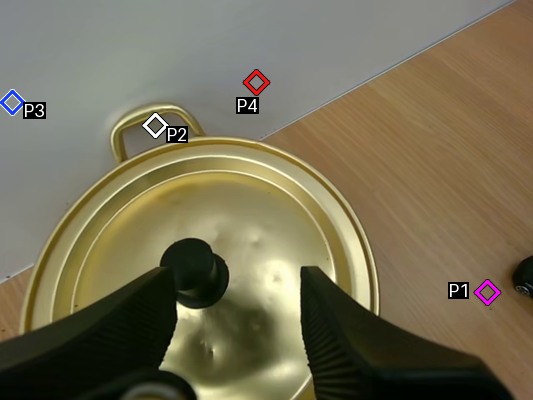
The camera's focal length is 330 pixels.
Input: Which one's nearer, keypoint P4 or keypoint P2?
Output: Keypoint P2.
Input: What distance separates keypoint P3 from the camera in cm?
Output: 14.5 centimetres.
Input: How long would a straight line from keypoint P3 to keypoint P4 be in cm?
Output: 14.1 centimetres.
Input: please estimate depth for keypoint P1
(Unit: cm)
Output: 22.3 centimetres.
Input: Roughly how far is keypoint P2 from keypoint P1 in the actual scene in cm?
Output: 24.8 centimetres.
